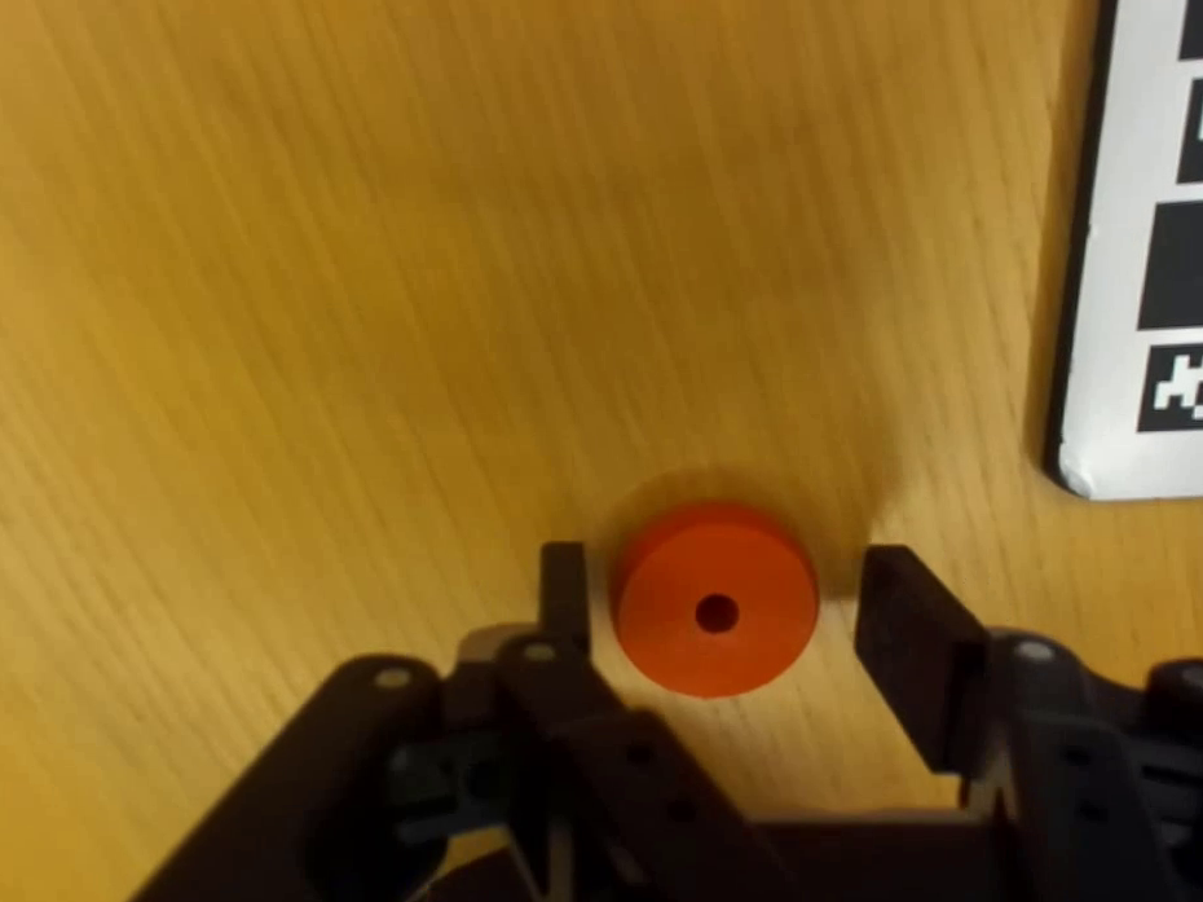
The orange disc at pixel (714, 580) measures 4cm across.
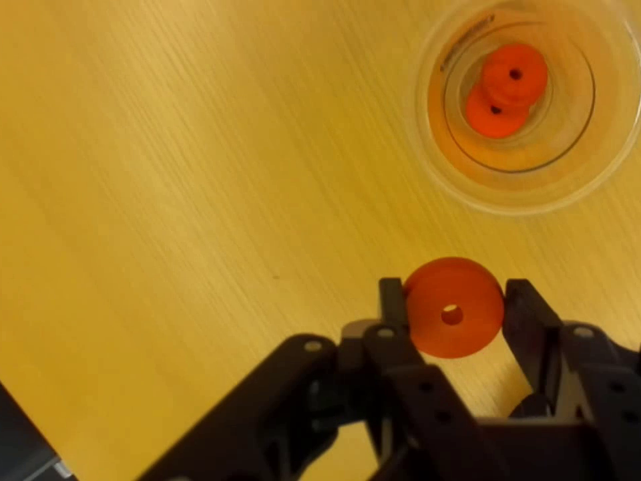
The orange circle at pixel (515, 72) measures 4cm across.
